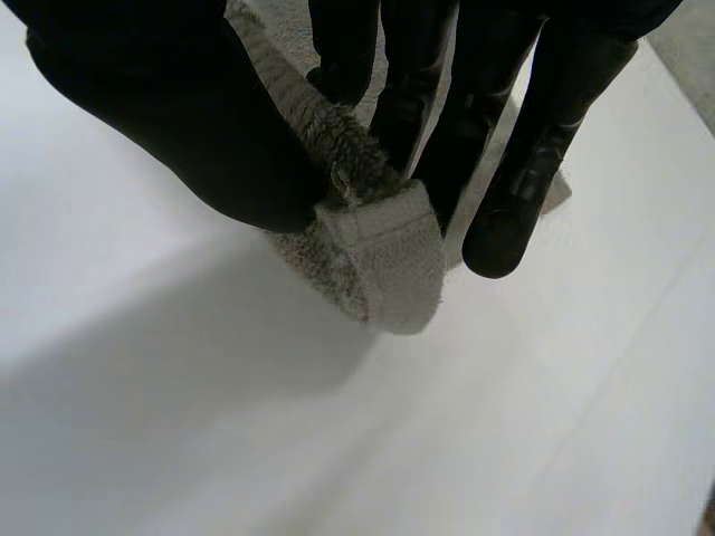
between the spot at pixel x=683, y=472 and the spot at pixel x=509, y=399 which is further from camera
spot at pixel x=683, y=472
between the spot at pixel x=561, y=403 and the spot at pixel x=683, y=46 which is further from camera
spot at pixel x=683, y=46
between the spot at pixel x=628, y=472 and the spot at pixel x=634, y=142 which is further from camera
spot at pixel x=634, y=142
